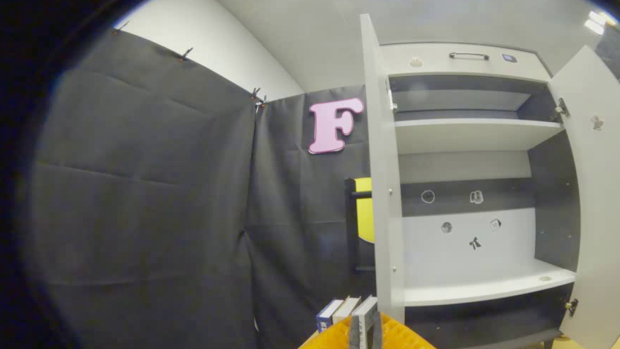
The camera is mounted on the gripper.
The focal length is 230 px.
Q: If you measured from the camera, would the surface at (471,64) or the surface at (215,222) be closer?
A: That's the surface at (471,64).
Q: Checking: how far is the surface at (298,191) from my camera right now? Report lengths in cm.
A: It's about 109.1 cm away.
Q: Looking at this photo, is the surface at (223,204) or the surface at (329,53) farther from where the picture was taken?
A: It's the surface at (329,53).
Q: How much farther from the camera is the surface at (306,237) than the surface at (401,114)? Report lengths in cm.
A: Around 26.4 cm, I think.
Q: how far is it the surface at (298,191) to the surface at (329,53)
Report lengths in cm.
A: Roughly 189.4 cm.
